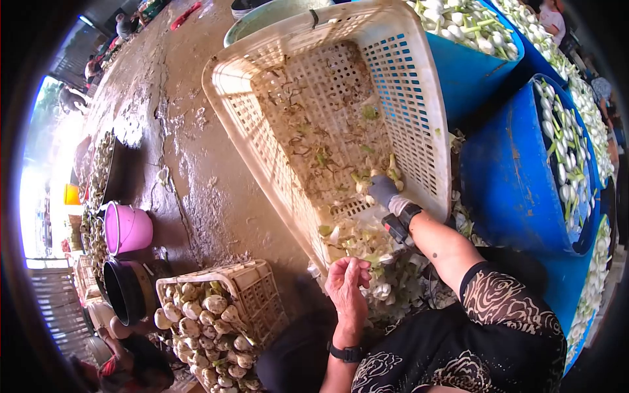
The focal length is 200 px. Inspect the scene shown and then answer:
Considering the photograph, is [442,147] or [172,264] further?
[172,264]

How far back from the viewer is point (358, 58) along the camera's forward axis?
1.463 ft

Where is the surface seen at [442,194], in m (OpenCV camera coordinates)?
(0.269, -0.011, 0.417)

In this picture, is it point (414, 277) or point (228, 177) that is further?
point (228, 177)

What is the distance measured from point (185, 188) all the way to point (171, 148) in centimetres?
24.8

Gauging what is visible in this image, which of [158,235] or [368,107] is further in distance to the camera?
[158,235]

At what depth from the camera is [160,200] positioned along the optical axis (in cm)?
70.9

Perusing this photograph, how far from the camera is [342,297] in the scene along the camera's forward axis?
0.928 ft

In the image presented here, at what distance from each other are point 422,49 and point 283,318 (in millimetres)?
850

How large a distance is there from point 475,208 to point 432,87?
19.13 inches

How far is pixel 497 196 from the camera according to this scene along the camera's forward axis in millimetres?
427

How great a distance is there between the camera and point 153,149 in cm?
74.0

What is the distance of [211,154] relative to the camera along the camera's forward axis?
2.419 ft

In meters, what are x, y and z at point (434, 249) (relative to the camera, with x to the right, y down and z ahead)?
(0.208, 0.098, 0.343)

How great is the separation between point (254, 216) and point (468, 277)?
2.202ft

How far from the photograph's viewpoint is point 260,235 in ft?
2.267

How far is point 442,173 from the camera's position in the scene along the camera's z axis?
14.92 inches

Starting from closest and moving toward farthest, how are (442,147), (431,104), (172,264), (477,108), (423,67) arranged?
(423,67), (431,104), (442,147), (477,108), (172,264)

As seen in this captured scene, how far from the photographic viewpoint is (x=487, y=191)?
0.469 meters

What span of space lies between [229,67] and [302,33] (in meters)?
0.132

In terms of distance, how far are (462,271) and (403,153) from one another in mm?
376

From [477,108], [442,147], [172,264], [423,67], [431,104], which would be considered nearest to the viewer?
[423,67]

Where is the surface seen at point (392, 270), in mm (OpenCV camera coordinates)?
(199, 218, 567)
